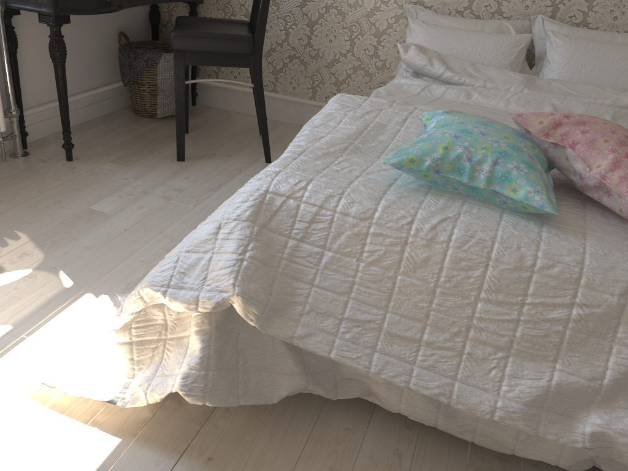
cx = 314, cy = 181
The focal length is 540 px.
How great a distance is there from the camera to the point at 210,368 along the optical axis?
1.09 m

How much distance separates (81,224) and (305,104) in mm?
1483

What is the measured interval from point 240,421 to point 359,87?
203 cm

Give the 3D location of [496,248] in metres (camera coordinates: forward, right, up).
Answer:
(1.06, 0.36, -0.13)

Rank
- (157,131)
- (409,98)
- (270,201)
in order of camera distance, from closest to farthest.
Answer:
(270,201), (409,98), (157,131)

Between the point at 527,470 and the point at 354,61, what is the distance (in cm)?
213

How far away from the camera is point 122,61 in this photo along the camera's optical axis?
2840 millimetres

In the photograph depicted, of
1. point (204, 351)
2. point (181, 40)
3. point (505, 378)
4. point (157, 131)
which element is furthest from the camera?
point (157, 131)

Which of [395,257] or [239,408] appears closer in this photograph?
[395,257]

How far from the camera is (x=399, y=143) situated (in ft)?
4.80

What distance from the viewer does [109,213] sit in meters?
2.00

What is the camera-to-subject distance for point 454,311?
3.50ft

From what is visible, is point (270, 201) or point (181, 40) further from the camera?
point (181, 40)

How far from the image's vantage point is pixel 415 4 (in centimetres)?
265

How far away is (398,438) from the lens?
121cm

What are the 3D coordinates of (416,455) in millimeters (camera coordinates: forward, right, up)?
(1172, 222, -595)

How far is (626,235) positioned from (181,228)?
1401 mm

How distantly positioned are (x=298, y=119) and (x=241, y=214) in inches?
77.0

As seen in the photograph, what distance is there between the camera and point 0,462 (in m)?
1.07

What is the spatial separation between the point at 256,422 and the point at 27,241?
3.45 feet

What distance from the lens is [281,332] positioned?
1.09m

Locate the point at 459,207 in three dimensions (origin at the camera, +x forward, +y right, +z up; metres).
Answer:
(1.15, 0.31, -0.06)

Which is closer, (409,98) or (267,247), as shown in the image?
(267,247)
